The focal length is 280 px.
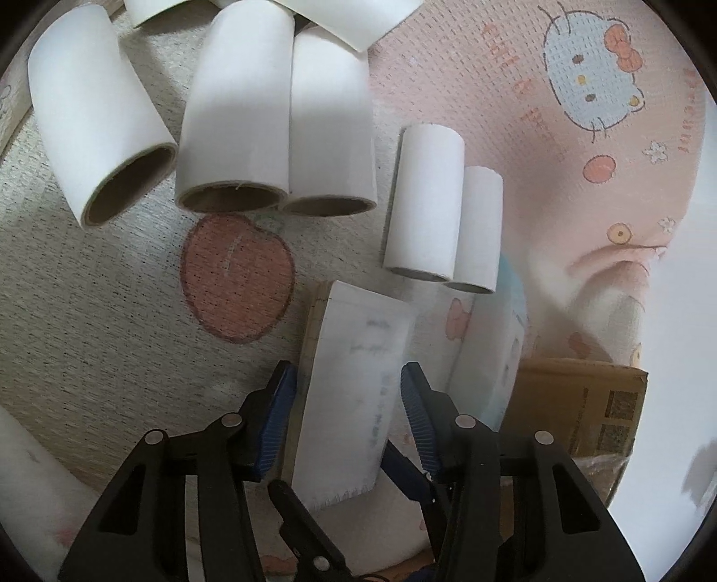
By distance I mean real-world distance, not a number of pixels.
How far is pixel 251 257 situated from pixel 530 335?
0.437 metres

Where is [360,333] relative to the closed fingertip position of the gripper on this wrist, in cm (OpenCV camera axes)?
(0.3, -1.9, -1.0)

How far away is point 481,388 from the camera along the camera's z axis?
194 millimetres

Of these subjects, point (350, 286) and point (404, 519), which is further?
point (404, 519)

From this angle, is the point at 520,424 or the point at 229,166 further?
the point at 520,424

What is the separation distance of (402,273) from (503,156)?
216 millimetres

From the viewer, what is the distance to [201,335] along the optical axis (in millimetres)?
101

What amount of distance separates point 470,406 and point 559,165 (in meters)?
0.322

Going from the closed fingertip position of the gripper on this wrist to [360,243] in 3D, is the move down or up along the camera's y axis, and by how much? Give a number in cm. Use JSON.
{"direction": "up", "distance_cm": 6.5}

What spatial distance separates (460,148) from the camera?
156 mm

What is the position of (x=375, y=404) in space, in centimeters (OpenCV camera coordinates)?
(1.0, 5.3, 13.0)

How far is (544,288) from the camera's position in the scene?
0.419 m

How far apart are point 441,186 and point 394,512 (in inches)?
10.13

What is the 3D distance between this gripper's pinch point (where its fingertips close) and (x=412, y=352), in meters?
0.067

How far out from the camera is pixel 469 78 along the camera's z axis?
17.0 centimetres

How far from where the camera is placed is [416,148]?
0.146 metres

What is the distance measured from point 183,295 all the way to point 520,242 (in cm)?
38.9

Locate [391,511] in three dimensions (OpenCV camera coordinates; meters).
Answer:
(0.032, 0.184, 0.183)

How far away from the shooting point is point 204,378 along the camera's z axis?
0.101 m

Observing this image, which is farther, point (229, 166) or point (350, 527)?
point (350, 527)

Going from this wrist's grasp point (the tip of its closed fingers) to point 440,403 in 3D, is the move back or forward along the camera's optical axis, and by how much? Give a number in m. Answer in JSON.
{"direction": "back", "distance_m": 0.044}

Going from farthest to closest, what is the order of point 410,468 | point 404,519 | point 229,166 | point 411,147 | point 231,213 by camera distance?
point 404,519, point 411,147, point 410,468, point 231,213, point 229,166

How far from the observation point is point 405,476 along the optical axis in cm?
12.3

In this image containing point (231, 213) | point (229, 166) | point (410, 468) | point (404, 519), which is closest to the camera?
point (229, 166)

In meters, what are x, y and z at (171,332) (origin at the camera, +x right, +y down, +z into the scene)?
(-0.074, 0.014, 0.093)

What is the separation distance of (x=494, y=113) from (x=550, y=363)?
0.854 feet

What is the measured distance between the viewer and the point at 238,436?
0.069m
